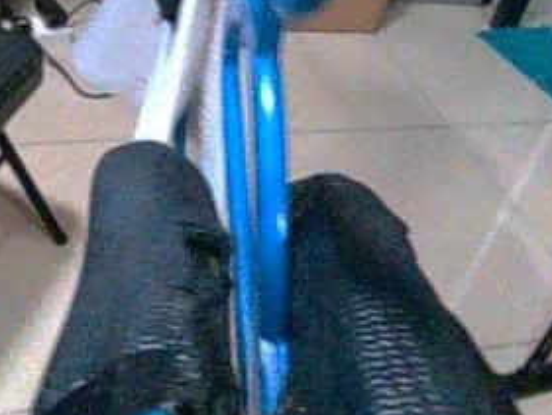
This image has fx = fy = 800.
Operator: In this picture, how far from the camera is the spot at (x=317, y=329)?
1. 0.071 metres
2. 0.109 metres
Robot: 1. 0.071 metres
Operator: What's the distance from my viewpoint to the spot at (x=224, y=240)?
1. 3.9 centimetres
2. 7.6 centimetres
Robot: 2. 7.6 centimetres
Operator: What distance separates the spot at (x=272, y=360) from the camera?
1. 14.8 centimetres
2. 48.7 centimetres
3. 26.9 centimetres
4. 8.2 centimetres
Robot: 4. 8.2 centimetres
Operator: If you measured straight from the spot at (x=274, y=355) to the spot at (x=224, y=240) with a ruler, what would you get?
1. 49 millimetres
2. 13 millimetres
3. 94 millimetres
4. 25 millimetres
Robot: 2. 13 millimetres
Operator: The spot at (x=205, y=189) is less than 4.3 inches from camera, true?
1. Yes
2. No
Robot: 1. Yes
